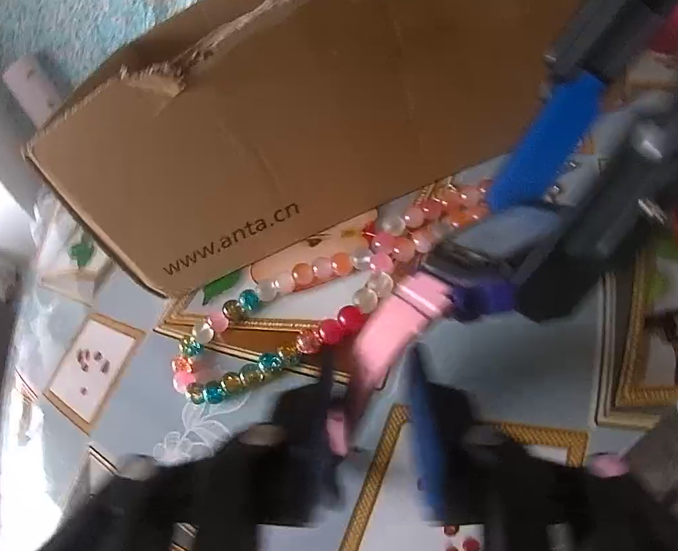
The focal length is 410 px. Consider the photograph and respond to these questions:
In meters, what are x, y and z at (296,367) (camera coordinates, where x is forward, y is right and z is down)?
(0.160, -0.017, 0.037)

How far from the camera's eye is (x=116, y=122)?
0.123m

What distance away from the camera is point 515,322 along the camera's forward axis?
0.140m

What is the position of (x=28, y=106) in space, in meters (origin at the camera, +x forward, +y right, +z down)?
(1.342, -1.425, -0.737)

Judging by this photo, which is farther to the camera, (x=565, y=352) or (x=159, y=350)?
(x=159, y=350)

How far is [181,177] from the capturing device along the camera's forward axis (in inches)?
5.82

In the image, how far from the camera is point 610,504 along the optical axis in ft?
0.180

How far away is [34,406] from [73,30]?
198.6cm

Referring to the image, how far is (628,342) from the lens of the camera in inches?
4.62

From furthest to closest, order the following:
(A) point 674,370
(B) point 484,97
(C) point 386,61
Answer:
1. (B) point 484,97
2. (C) point 386,61
3. (A) point 674,370

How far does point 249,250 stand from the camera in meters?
0.184

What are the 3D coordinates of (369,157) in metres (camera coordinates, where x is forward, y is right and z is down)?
(0.172, 0.013, -0.051)

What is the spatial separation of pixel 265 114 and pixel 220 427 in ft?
0.416

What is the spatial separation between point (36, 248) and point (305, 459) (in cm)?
187.4

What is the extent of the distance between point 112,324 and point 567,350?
0.804 ft

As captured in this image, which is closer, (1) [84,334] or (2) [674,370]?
(2) [674,370]

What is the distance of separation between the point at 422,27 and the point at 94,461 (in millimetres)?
252

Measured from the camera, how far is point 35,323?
26.9 centimetres

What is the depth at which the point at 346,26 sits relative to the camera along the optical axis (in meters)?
0.128

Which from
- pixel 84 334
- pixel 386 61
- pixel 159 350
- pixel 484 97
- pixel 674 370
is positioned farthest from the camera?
pixel 84 334

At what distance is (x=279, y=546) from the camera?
117 millimetres

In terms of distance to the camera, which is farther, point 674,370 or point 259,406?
point 259,406

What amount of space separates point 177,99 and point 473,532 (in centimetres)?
17.1
